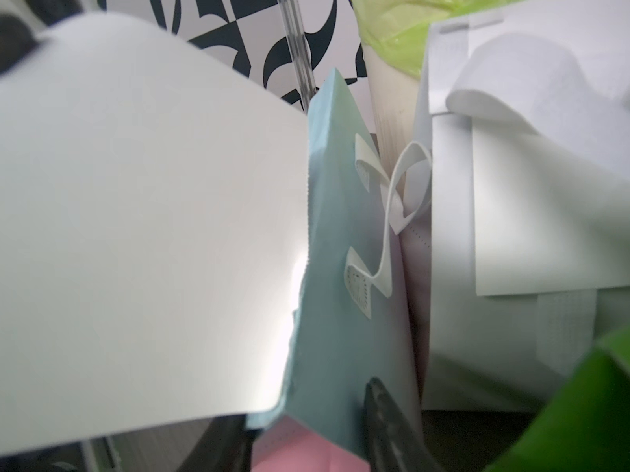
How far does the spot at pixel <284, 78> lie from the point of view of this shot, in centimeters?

67.8 centimeters.

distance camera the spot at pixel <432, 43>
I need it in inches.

5.0 inches.

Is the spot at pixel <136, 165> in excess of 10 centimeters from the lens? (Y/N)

N.

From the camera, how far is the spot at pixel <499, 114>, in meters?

0.089 meters.

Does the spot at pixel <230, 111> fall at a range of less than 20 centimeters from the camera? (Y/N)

Y.

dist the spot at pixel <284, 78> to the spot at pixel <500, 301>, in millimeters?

698 millimeters.

